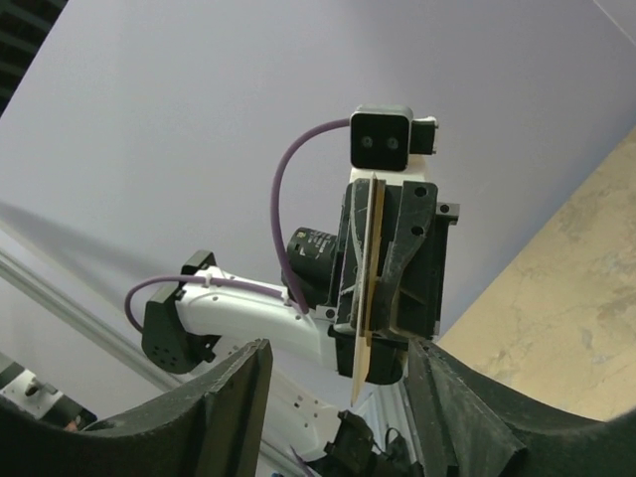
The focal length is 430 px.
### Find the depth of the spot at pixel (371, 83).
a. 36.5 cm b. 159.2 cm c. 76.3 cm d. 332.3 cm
c

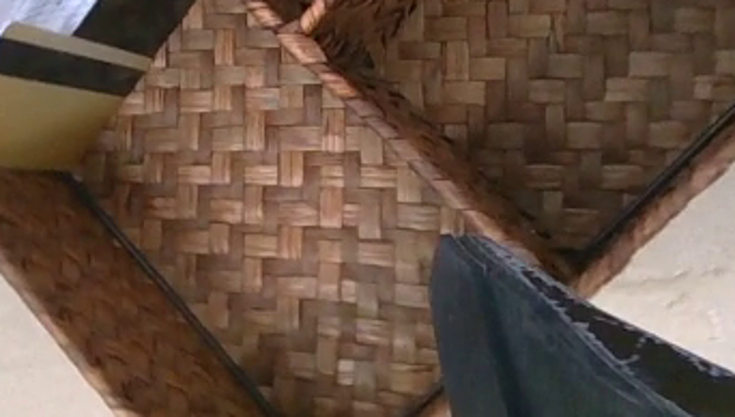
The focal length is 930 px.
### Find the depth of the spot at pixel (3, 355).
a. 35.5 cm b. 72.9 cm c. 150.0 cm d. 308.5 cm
a

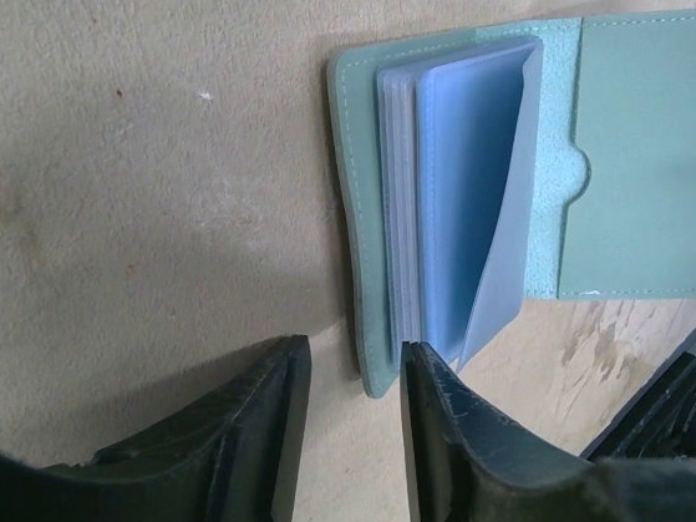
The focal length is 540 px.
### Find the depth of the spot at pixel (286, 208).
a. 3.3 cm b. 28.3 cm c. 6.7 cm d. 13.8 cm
d

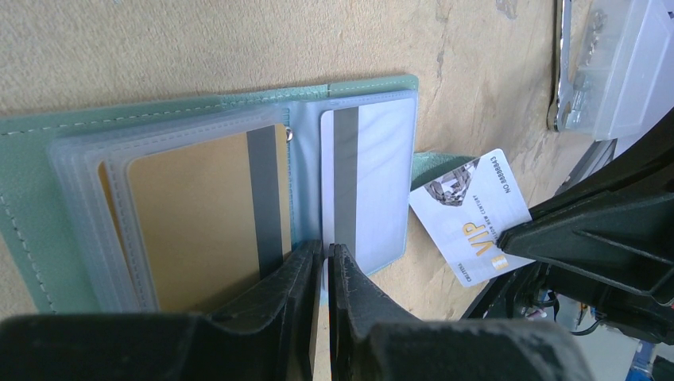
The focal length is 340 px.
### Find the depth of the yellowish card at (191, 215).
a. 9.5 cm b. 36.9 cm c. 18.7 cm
a

